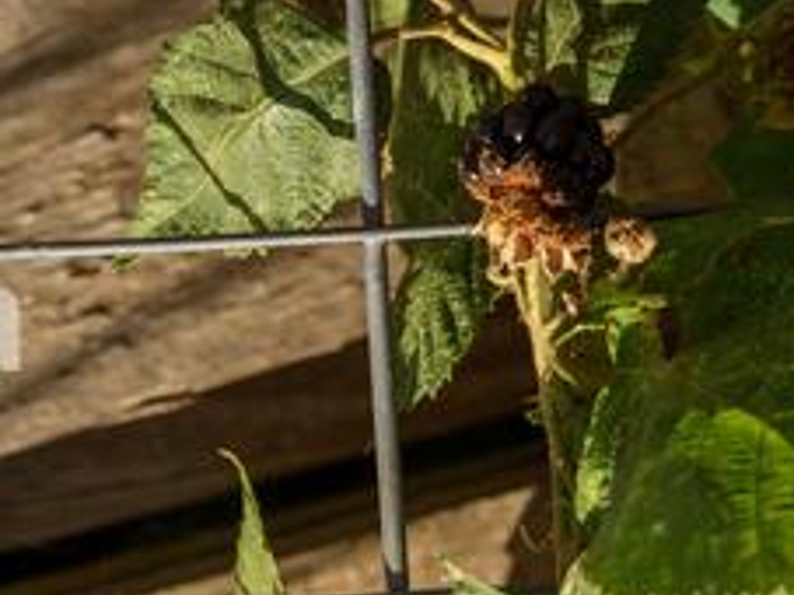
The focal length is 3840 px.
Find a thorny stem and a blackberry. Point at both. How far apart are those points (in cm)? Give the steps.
Thorny stem: at (550, 404), depth ≈ 54.2 cm
Blackberry: at (543, 145), depth ≈ 51.0 cm
Difference across the image ≈ 3.8 cm
Depth difference = 54.2 - 51.0 = 3.2 cm
Distance = √(difference across the image² + depth difference²) = √(3.8² + 3.2²) = 5.0 cm
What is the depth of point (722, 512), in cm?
50.2
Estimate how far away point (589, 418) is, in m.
0.542
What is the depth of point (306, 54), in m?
0.571
